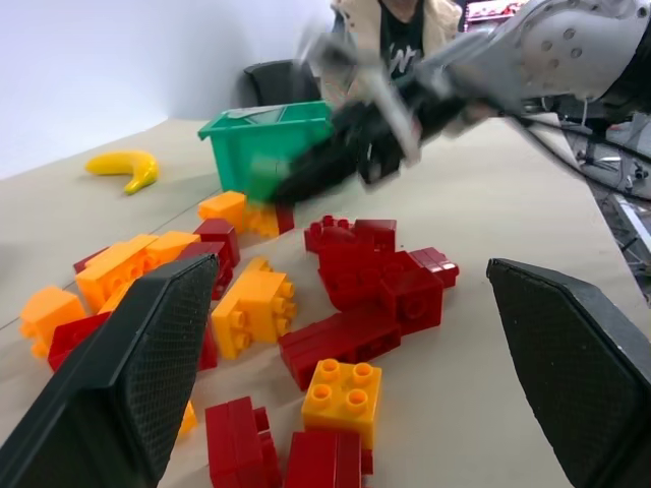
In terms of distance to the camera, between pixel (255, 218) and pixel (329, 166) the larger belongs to pixel (255, 218).
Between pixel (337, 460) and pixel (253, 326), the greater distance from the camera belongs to pixel (253, 326).
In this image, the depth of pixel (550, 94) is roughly 10.0 inches.
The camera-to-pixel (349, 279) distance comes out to 10.2 inches.
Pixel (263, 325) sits 9.4 inches from the camera.
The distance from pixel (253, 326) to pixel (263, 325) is 0.3 inches.
